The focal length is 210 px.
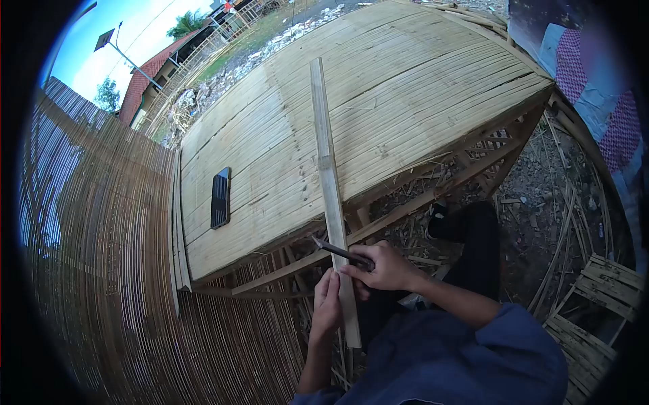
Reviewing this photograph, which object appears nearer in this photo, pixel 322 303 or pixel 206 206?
pixel 322 303

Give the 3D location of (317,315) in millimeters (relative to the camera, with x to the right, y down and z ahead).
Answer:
(-34, 187, 299)

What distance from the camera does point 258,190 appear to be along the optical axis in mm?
452

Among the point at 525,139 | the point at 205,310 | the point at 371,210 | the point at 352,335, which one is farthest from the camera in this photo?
the point at 371,210

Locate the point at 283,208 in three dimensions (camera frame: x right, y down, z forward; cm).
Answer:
(-10.7, 1.5, 39.8)

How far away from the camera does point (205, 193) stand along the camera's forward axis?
55.1 centimetres

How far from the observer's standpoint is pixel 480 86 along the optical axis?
0.295 meters

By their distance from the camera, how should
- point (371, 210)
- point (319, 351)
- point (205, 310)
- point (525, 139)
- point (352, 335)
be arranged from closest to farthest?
point (319, 351) → point (352, 335) → point (525, 139) → point (205, 310) → point (371, 210)

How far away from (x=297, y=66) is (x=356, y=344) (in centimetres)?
79.1

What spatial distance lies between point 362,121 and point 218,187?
0.418 m

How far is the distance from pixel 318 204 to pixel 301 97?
321 mm

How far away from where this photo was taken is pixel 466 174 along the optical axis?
48.4cm

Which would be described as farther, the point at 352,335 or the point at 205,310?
the point at 205,310

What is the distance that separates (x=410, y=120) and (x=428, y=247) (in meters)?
0.865

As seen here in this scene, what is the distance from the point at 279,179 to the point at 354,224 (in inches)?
9.58

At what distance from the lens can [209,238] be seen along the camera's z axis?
1.598ft

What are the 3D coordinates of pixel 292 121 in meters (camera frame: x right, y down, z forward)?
(-0.114, -0.198, 0.481)

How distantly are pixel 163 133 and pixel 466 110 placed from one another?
741.2 centimetres

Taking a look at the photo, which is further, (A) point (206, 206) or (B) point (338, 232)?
(A) point (206, 206)

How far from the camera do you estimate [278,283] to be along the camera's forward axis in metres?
1.083

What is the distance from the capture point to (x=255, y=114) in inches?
22.47

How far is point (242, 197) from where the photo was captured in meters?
0.470

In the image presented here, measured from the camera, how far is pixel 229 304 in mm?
714
